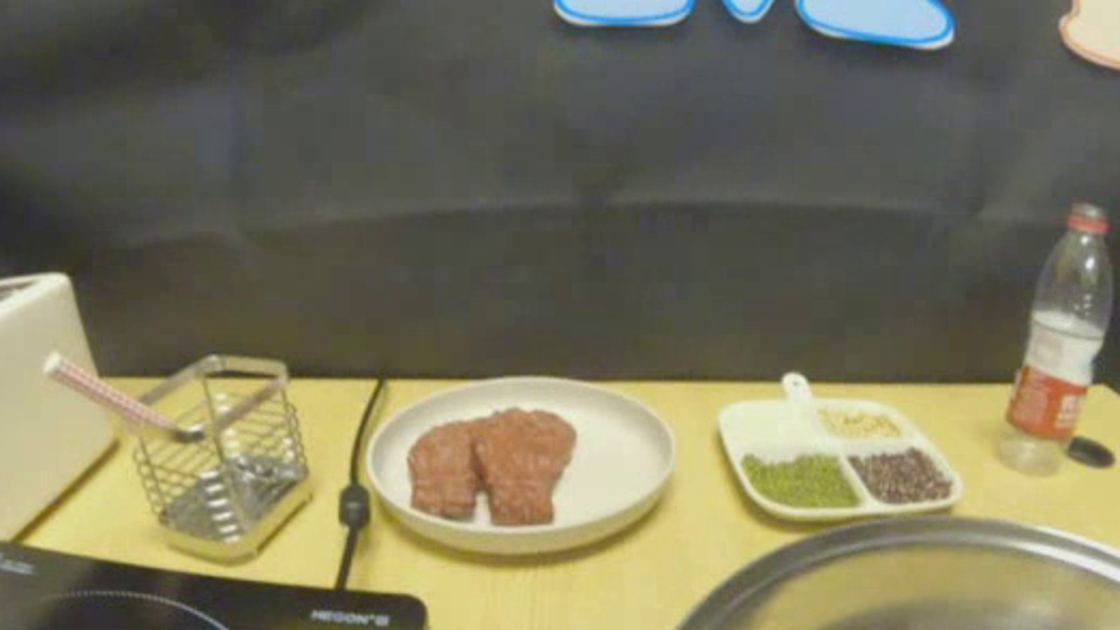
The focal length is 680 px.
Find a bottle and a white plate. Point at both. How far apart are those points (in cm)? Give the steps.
Bottle: at (1076, 275), depth: about 38.4 cm
White plate: at (617, 474), depth: about 47.9 cm
Difference in the image plane: about 37.8 cm
Depth difference = 47.9 - 38.4 = 9.5 cm
Distance = sqrt(difference in the image plane^2 + depth difference^2) = sqrt(37.8^2 + 9.5^2) = 39.0 cm
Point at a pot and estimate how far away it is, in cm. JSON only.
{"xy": [999, 607], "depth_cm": 25.9}
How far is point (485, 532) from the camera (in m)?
0.38
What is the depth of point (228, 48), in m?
0.51
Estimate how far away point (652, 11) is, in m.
0.49
